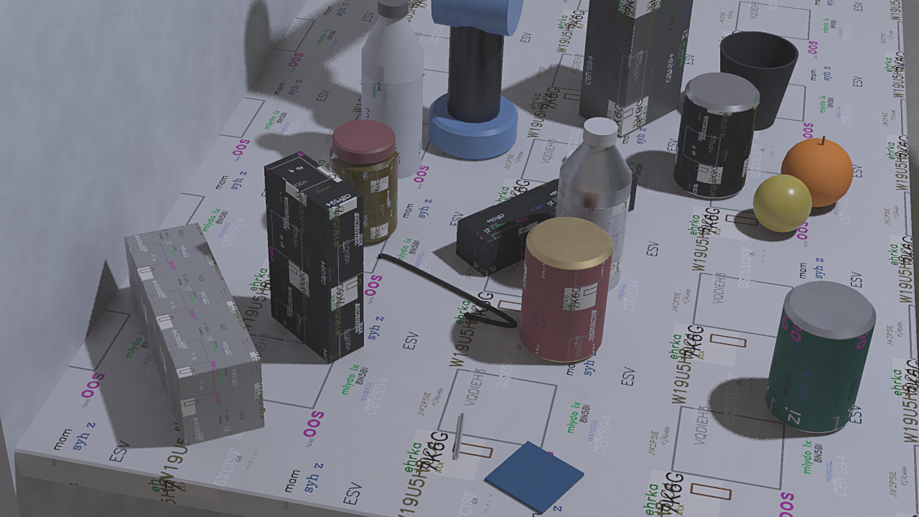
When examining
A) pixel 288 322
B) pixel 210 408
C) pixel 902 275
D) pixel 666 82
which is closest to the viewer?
pixel 210 408

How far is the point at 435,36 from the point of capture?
1.805 m

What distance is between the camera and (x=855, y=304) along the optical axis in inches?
48.61

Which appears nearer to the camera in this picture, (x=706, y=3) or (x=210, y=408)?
(x=210, y=408)

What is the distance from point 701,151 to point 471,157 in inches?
9.43

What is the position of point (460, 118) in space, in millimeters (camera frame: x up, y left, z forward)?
(145, -1, 1584)

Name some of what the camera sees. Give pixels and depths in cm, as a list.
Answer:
- tile (534, 477): 121.4 cm
- jar (369, 172): 140.9 cm

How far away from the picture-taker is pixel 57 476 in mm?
1230

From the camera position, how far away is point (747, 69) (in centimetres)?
160.1

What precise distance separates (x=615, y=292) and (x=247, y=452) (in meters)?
0.388

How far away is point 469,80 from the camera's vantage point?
5.095 ft

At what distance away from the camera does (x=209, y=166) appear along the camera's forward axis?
156.4cm

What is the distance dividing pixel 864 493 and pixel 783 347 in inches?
5.21

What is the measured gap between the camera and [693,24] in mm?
1852

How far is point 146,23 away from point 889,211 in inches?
29.77

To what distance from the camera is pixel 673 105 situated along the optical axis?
1680 millimetres

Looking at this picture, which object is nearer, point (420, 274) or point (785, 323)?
point (785, 323)

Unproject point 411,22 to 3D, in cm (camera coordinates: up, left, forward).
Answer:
(28.4, 5.8, 183.0)
